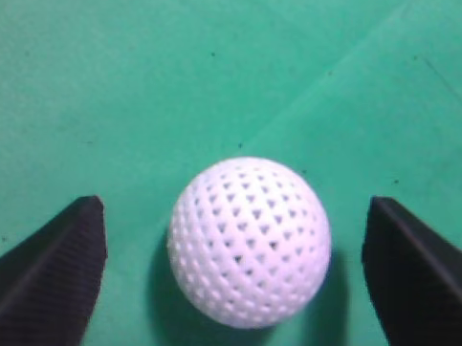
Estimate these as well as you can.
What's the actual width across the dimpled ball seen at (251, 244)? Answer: 3.6 centimeters or so.
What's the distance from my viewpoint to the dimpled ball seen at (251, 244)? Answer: It's about 9.6 centimeters away.
